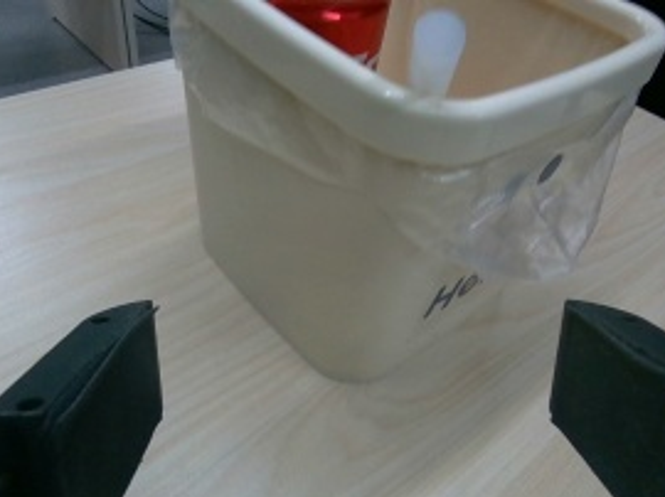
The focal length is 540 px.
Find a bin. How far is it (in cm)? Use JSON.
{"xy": [392, 198], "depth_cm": 16.6}
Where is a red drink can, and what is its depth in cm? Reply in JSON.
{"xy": [350, 35], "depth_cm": 18.8}
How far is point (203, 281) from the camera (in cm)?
28.9
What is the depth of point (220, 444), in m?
0.229
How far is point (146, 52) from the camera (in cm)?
174.3
